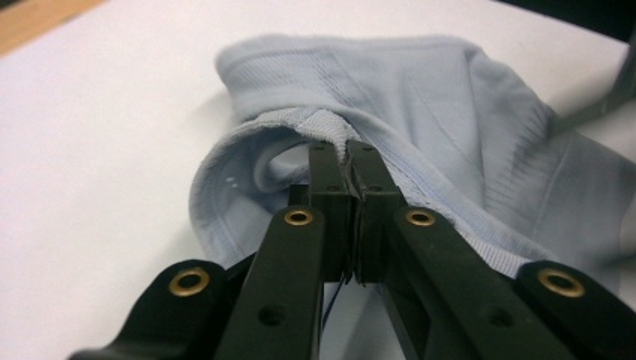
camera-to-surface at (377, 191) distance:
3.4 in
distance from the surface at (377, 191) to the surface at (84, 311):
6.6 in
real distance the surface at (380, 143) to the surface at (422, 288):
4.4 in
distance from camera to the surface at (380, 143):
6.5 in
